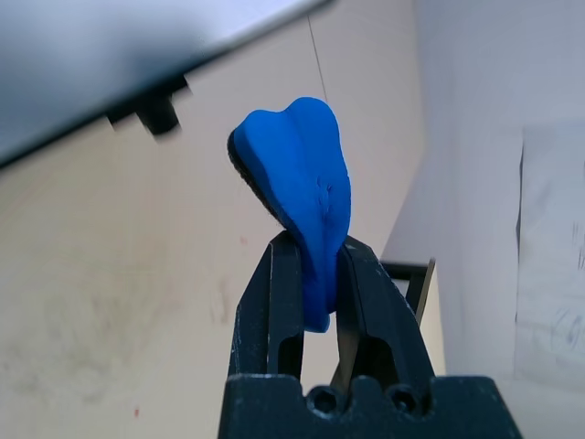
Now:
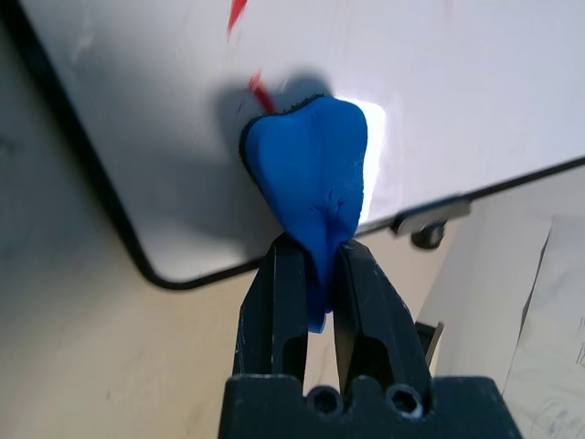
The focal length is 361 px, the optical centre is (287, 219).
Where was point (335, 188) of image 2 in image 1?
moved
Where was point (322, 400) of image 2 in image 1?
on the gripper
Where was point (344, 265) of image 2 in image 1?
on the gripper
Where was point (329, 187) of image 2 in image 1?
moved
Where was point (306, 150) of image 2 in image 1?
moved
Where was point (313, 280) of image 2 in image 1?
moved
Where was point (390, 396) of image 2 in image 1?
on the gripper
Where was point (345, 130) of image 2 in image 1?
moved
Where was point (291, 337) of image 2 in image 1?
on the gripper
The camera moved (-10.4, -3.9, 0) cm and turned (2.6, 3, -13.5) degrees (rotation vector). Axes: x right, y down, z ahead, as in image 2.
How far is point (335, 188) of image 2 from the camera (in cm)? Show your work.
In image 1: it moved, so can't triangulate
Estimated depth: about 10.4 cm
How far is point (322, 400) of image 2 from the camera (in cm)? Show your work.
In image 1: it moves with the camera, so can't triangulate
Estimated depth: about 6.4 cm
